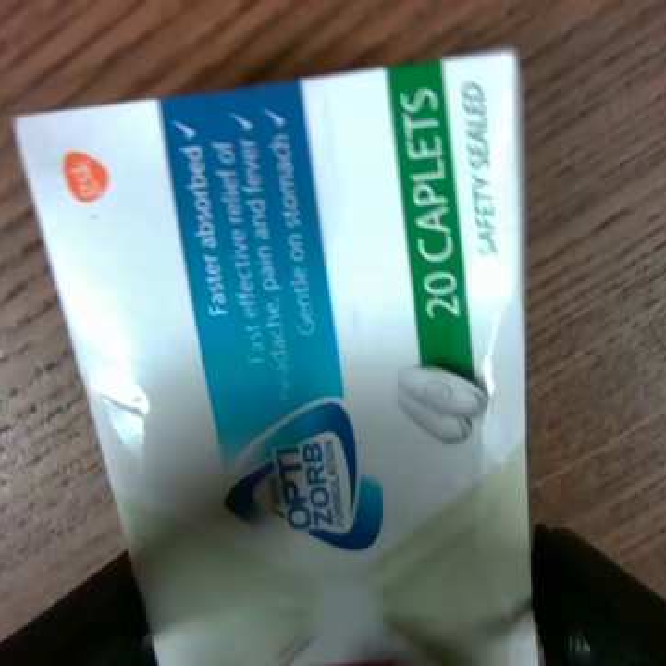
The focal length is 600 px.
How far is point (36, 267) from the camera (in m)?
0.087
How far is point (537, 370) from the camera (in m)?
0.095
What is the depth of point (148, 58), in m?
0.081
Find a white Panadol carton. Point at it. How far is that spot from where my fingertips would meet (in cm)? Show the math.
Where the fingertips would meet: pixel (376, 551), depth ≈ 9.5 cm
White Panadol carton: pixel (282, 219), depth ≈ 5.9 cm
Ahead = object depth - fingertip depth = 5.9 - 9.5 = -3.6 cm
Right of the fingertips ≈ -0.9 cm
Down from the fingertips ≈ -4.6 cm
Straight-line distance = √(ahead² + right² + down²) = √((-3.6)² + (-0.9)² + (-4.6)²) = 5.9 cm
